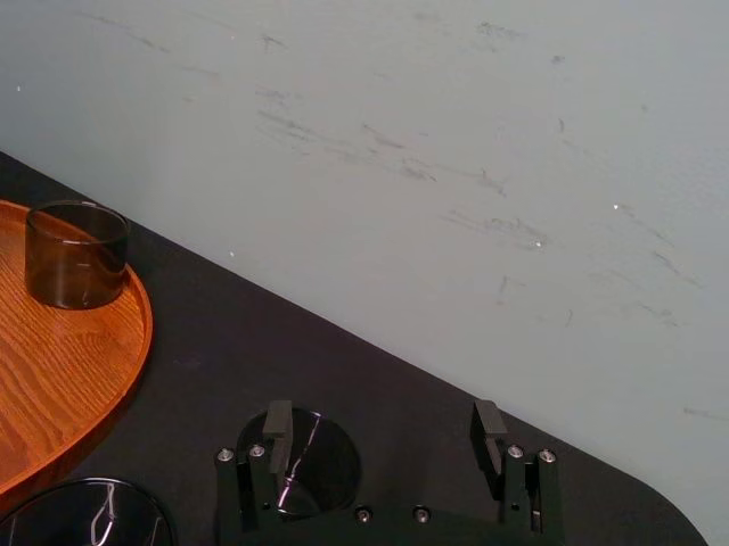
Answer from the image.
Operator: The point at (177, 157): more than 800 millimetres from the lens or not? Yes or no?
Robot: No
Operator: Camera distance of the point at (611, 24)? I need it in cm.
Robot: 30.9
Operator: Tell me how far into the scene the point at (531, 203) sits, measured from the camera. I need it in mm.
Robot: 364
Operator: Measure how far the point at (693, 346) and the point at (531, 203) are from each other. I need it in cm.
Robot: 17.8
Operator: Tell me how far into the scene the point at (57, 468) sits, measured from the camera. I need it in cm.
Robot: 22.4
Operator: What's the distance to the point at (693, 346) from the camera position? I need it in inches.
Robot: 14.3
